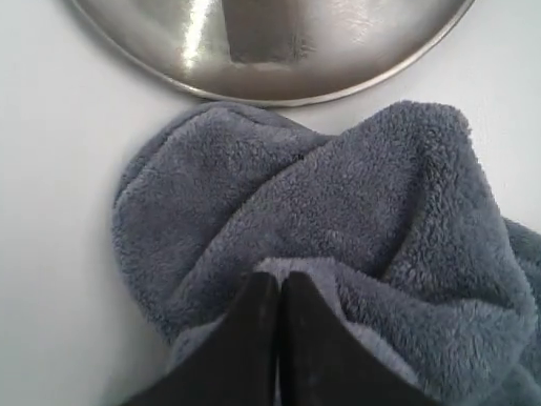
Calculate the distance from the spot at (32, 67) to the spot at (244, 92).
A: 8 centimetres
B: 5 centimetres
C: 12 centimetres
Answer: C
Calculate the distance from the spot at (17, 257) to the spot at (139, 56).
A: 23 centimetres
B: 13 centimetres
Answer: B
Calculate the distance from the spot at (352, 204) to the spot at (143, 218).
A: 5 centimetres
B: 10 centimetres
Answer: B
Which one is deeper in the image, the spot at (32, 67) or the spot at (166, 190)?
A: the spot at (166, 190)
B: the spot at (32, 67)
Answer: B
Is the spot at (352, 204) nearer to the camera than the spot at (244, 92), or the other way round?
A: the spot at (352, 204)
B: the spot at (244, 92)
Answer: A
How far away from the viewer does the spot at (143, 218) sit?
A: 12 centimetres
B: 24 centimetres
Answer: B
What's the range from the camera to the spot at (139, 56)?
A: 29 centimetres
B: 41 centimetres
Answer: A
